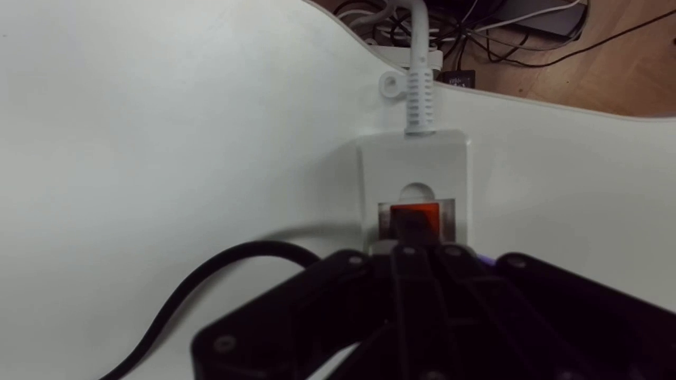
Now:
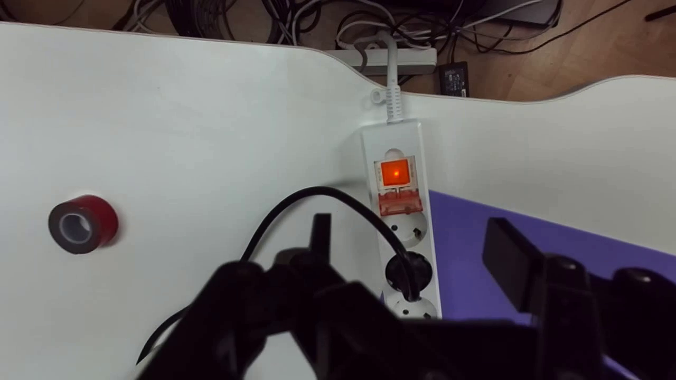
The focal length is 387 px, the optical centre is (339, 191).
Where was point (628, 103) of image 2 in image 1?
out of view
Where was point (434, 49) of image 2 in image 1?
[440, 52]
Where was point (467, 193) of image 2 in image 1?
hidden
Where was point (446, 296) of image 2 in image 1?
out of view
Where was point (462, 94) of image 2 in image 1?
hidden
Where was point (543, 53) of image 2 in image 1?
[559, 68]
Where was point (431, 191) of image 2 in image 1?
hidden
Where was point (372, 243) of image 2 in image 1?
hidden
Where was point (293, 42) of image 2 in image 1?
hidden
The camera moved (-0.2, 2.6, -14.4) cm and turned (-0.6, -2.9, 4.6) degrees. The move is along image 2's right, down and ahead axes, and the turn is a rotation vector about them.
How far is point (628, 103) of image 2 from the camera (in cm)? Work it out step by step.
Match in image 1: out of view, so can't triangulate
Depth ~ 32.8 cm
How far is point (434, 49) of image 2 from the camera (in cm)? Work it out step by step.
Match in image 1: (440, 52)
Lens distortion: small
Corrected for the turn = (440, 52) rotated by (0.6, 2.9, -4.6) degrees = (450, 37)
Shift in x = 450 - 434 = 16 px
Pixels from centre = 450 - 339 = 111 px
Depth = (focal length * move right - pixels from centre * move ahead) / shift = (387 * (-0.2) - 111 * (-14.4)) / 16 = (-77.4 - (-1598.4)) / 16 = 1521 / 16 = 95.1 cm
